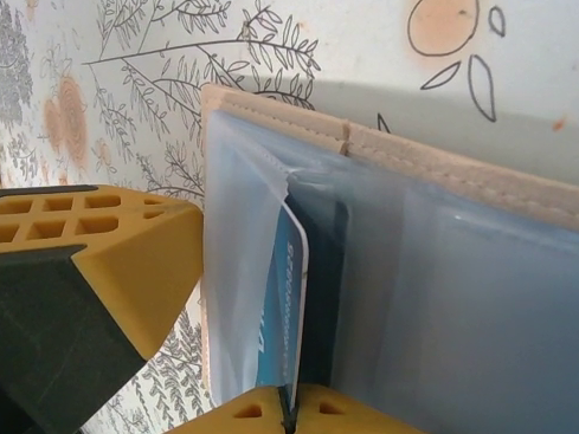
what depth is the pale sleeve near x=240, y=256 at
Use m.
It's about 0.121 m away.
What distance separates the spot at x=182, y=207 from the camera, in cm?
The spot at x=182, y=207 sits about 13.2 cm away.
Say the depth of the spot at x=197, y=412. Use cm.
It's 18.3 cm away.
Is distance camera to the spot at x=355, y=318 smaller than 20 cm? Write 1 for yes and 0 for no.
1
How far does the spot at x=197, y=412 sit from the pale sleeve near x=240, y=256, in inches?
They're about 3.7 in apart.
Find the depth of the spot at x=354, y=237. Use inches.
3.6 in or so.
